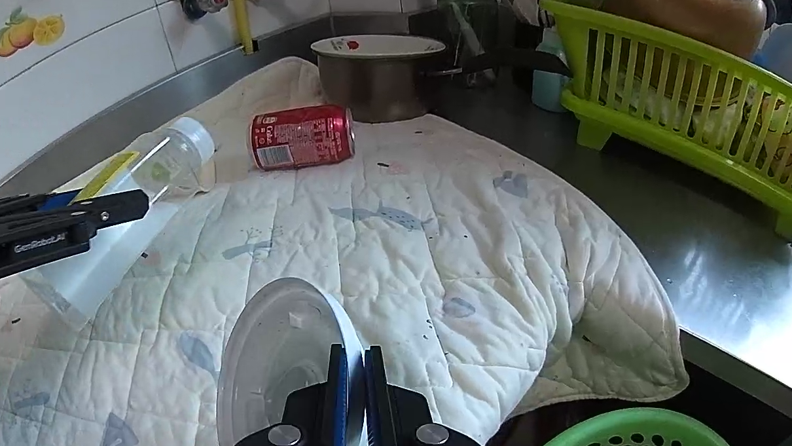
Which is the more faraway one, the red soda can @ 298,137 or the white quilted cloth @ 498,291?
The red soda can.
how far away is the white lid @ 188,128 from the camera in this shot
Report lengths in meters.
Roughly 0.246 meters.
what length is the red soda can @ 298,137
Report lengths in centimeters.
Roughly 11.4 centimeters.
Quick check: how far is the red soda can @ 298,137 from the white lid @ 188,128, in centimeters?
Roughly 17.9 centimeters.
